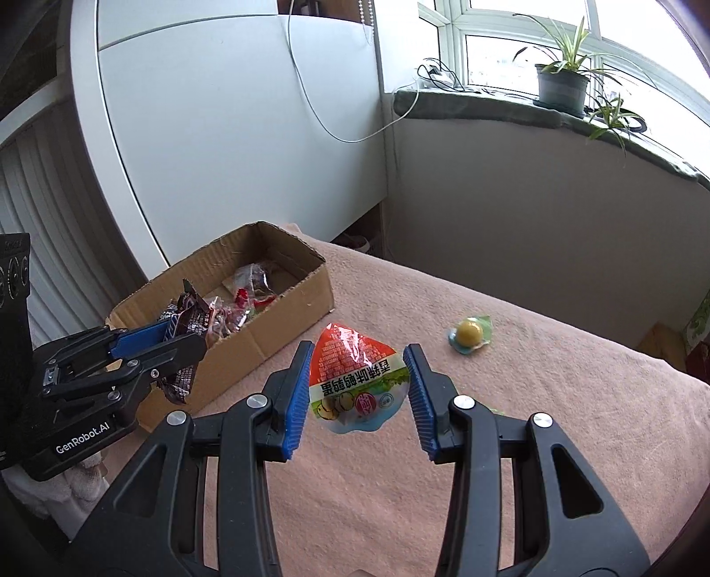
Prompt: Measure the straight-line distance from the spot at (329, 388) to the spot at (160, 196). (in millimetres) Return JSON.
Response: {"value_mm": 353}

Prompt: Which sits further from the lens, the spot at (160, 196) or the spot at (360, 148)? Return JSON.
Response: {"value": "spot at (360, 148)"}

Prompt: Tell me the distance between the camera and the spot at (451, 393). (in millimetres) Return JSON.
Response: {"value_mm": 83}

Prompt: The spot at (144, 343): less than 60 mm from camera? Return JSON.
Response: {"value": false}

Prompt: Tell me the distance between the spot at (360, 148) and the spot at (328, 303). (in millimetres) Return JSON.
Response: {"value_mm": 483}

Prompt: Camera-to-spot at (328, 303) range (millimetres)? Return JSON.
Response: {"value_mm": 294}

Prompt: I'd like to know how much farther the spot at (408, 163) is than the spot at (329, 388) from where the camera is. (in millimetres) Return JSON.
Response: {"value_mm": 592}

